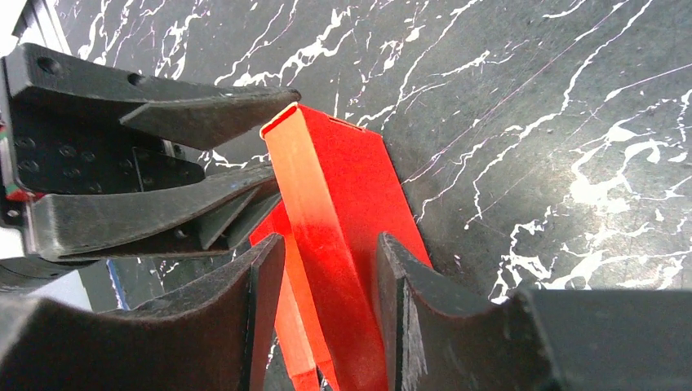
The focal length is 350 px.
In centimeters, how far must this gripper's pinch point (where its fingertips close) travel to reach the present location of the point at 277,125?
5.8

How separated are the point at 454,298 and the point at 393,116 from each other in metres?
0.163

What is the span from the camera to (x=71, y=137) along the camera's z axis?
15.2cm

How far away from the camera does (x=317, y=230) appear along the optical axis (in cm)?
14.7

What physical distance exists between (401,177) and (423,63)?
70 mm

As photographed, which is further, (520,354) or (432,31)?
(432,31)

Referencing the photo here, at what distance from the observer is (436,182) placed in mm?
207

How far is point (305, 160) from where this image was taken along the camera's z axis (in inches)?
6.00

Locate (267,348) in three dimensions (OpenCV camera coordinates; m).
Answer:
(-0.027, 0.050, 0.119)

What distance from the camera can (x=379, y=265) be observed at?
13.9cm

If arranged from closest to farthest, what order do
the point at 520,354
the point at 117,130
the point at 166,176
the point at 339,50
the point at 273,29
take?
the point at 520,354
the point at 117,130
the point at 166,176
the point at 339,50
the point at 273,29

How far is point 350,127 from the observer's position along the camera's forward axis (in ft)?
0.629

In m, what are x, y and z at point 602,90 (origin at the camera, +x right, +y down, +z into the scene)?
(0.124, -0.052, 0.169)

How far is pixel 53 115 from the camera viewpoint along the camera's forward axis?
148 mm

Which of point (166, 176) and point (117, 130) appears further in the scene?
point (166, 176)

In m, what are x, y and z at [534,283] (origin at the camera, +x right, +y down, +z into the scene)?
(0.096, 0.043, 0.180)

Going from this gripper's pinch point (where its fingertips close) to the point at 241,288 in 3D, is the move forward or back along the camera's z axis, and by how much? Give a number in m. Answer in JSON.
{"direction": "back", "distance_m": 0.060}

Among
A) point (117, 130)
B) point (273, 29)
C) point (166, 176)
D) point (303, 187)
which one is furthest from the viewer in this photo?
point (273, 29)

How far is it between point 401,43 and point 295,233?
144 mm

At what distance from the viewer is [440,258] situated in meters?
0.204

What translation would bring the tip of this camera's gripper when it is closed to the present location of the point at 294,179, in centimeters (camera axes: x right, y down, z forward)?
(-1.5, -2.6, 0.5)

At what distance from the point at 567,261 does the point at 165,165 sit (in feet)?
0.710

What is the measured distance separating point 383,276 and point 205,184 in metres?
0.094

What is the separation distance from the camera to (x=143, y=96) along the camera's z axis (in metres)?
0.162

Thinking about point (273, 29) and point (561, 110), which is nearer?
point (561, 110)

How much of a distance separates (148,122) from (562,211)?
0.210 meters

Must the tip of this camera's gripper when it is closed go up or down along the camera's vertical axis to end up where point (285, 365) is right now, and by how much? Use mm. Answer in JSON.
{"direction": "down", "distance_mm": 103}
